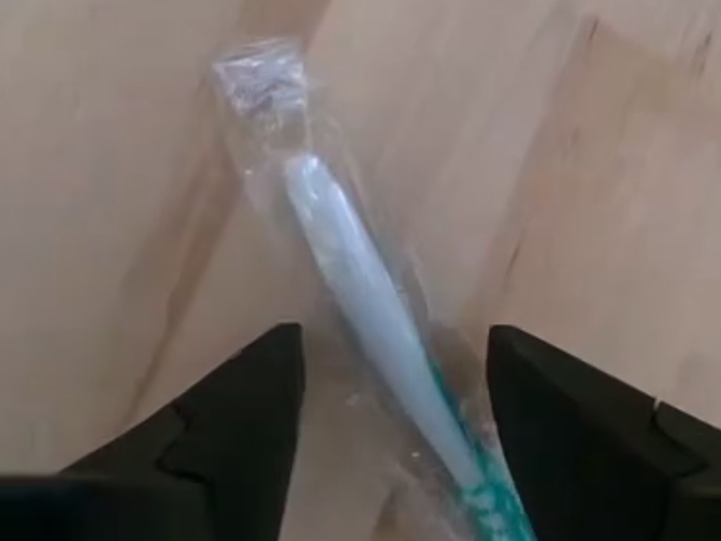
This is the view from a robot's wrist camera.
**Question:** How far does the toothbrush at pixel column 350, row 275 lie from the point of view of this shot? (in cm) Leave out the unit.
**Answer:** 9.8

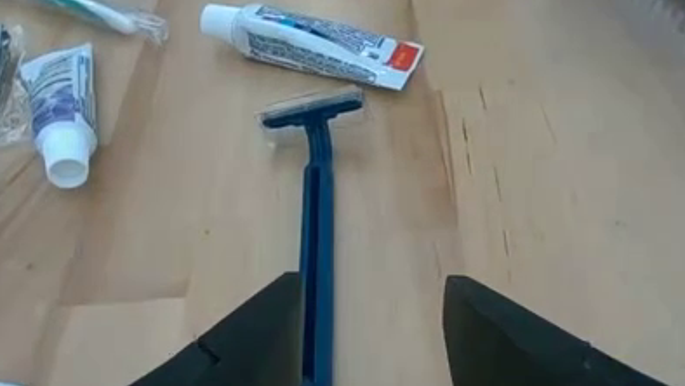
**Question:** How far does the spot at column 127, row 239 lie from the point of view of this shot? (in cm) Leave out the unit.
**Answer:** 20.5

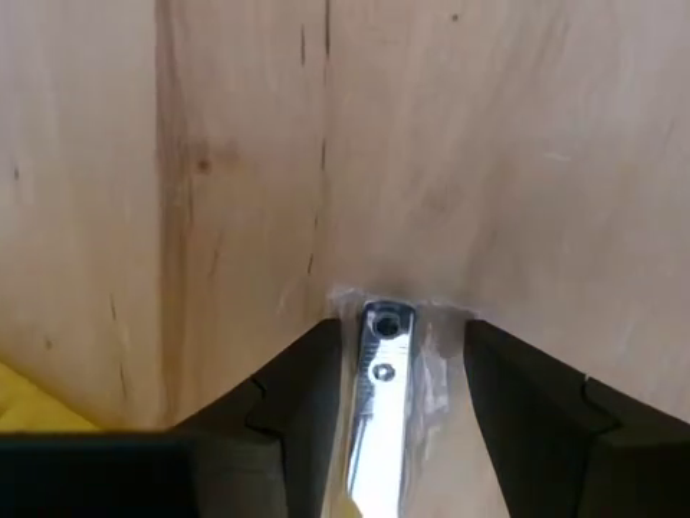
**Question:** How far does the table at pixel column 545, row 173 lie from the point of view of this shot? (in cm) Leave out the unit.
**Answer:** 9.6

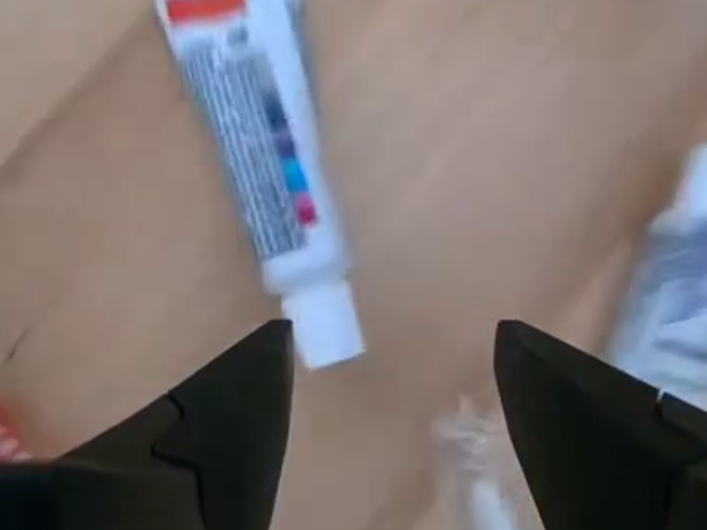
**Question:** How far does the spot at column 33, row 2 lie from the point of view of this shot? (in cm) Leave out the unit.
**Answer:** 14.4

